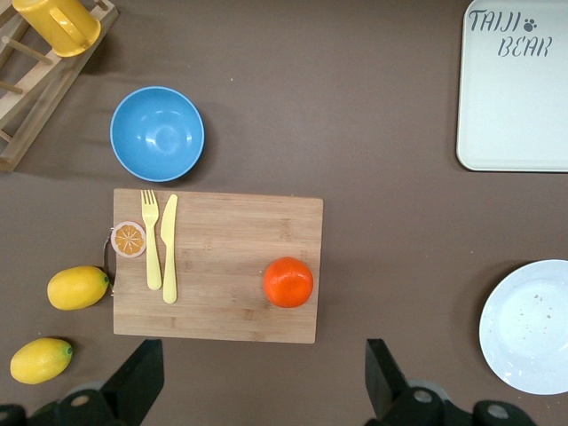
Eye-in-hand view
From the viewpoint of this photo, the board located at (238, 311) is 558 mm away.
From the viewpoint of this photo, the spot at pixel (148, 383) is 135 mm away.
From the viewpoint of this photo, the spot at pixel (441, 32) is 532 mm away.
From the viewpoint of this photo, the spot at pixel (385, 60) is 535 mm away.
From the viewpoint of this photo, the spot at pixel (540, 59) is 536 mm away.
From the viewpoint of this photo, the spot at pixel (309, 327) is 561 mm away.
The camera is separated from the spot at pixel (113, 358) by 576 mm.
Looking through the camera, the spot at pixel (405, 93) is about 540 mm away.
